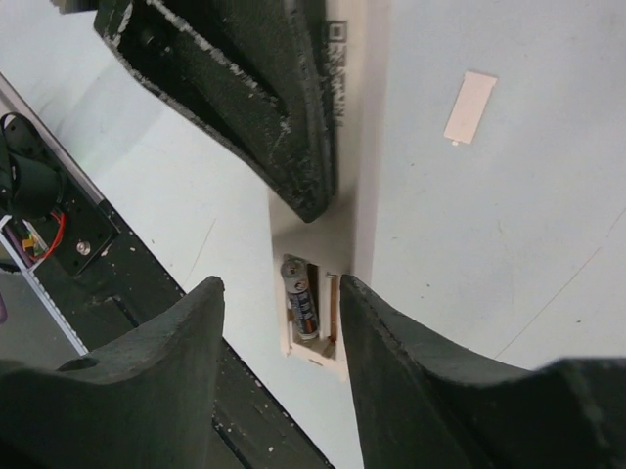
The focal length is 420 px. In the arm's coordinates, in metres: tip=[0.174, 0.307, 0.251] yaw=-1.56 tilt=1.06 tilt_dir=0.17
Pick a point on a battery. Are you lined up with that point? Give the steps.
Battery: pixel (292, 271)
Where the gripper would land if it went straight down: (289, 285)
Offset right in the picture ≈ 0.001 m
Offset up in the picture ≈ 0.006 m
Picture right, in the arm's axes = (cos(yaw), sin(yaw)) = (cos(-1.56), sin(-1.56)) = (0.011, -1.000)
Picture up, in the arm's axes = (-sin(yaw), cos(yaw)) = (1.000, 0.011)
Move = offset right × picture right + offset up × picture up = 0.001 × (0.011, -1.000) + 0.006 × (1.000, 0.011) = (0.006, -0.001) m
Goal = tip + move = (0.174, 0.307) + (0.006, -0.001) = (0.180, 0.306) m
Length of the move = √(0.006² + (-0.001)²) = 0.006 m
Lined up (within 0.02 m)? 0.006 < 0.02, so yes
